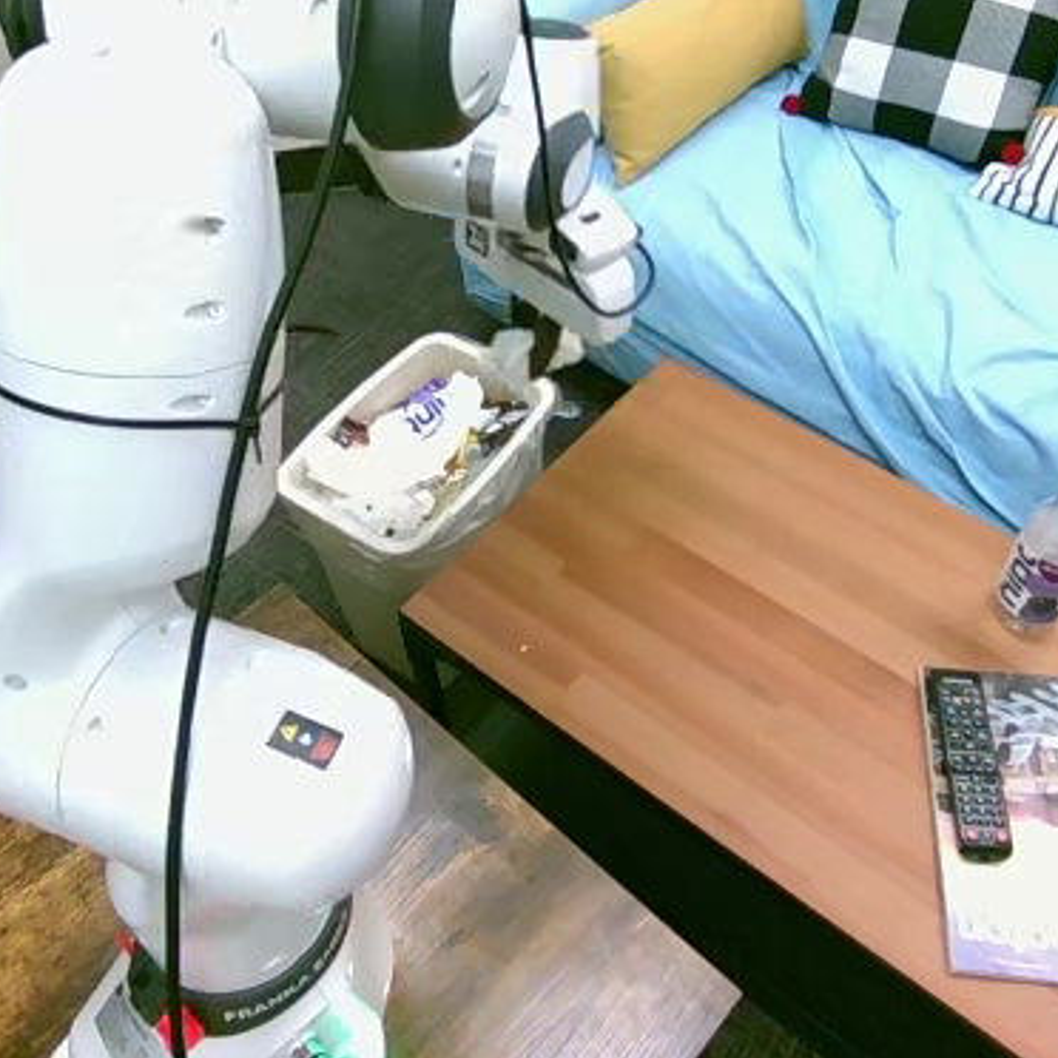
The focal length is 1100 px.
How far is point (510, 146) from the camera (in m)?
0.796
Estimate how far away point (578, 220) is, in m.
0.919
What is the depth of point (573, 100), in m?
0.837
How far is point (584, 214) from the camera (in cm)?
92.4
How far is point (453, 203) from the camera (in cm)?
82.8
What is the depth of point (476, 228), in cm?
102.3
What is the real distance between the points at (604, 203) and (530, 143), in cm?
15.7
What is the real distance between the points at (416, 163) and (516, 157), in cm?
7.6
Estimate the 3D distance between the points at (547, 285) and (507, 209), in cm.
17.0
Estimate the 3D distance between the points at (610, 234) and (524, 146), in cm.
14.6
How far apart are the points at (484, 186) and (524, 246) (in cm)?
15.4
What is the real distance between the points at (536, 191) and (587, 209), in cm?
13.4
